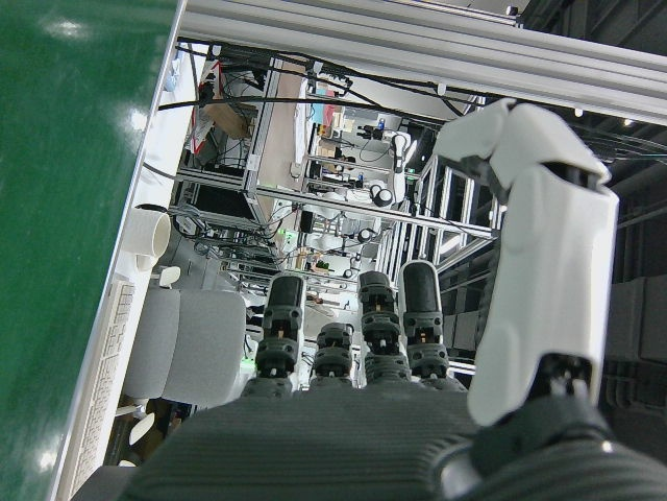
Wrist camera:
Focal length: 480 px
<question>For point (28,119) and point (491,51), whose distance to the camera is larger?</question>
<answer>point (491,51)</answer>
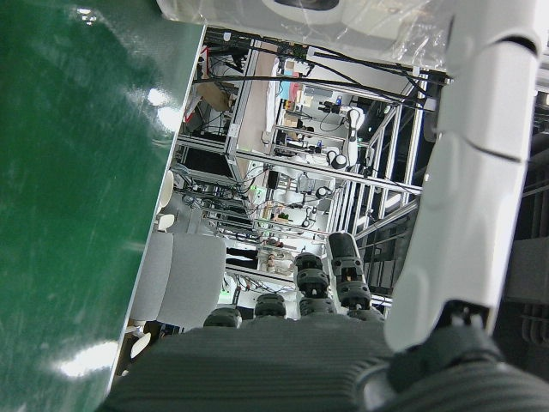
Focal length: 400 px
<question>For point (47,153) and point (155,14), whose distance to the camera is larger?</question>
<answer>point (155,14)</answer>
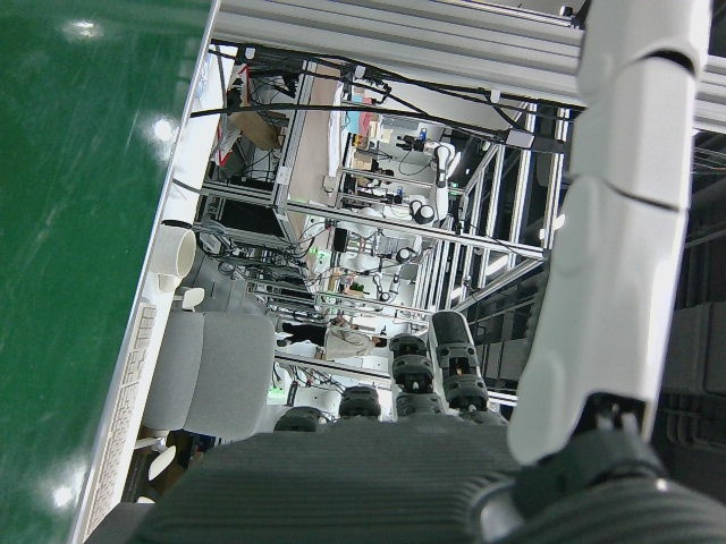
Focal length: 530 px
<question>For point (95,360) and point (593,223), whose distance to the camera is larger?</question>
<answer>point (95,360)</answer>
